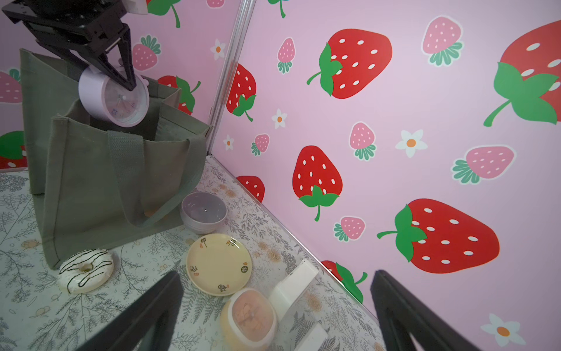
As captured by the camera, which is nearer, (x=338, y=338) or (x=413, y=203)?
(x=338, y=338)

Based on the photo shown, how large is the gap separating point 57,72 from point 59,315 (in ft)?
1.115

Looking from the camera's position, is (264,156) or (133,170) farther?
(264,156)

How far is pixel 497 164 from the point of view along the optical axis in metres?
0.402

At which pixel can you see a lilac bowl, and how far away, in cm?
(204, 211), 54.0 cm

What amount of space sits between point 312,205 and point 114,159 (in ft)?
1.701

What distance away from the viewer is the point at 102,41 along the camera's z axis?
0.759 feet

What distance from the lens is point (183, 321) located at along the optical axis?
0.352m

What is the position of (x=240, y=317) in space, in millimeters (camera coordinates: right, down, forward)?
(-68, 254, 369)

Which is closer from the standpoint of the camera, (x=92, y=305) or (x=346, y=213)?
(x=92, y=305)

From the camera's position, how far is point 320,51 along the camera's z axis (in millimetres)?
575

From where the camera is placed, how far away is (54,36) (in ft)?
0.730

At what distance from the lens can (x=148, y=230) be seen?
0.458 meters

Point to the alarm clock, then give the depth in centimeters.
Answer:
[117, 100], 29.7 centimeters

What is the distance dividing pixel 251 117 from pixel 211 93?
0.628 feet

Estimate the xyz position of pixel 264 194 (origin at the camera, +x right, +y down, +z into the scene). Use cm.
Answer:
(-4.7, 8.0, 75.5)

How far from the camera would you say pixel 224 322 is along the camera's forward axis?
354 millimetres

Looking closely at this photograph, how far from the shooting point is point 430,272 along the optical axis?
0.480 meters

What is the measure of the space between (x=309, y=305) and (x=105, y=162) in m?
0.502
